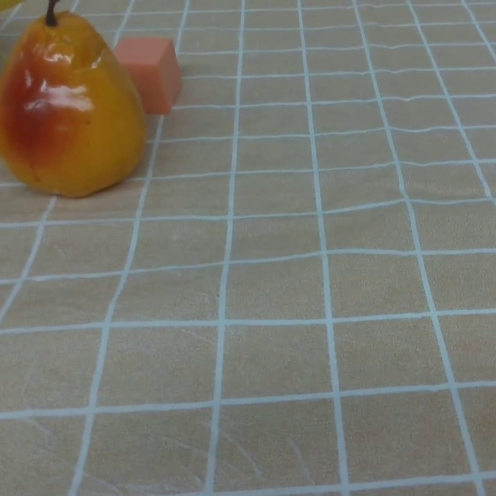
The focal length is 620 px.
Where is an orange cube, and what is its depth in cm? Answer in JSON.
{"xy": [145, 54], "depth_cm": 40.2}
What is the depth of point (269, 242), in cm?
32.1
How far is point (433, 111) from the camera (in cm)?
42.0
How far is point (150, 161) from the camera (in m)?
0.375
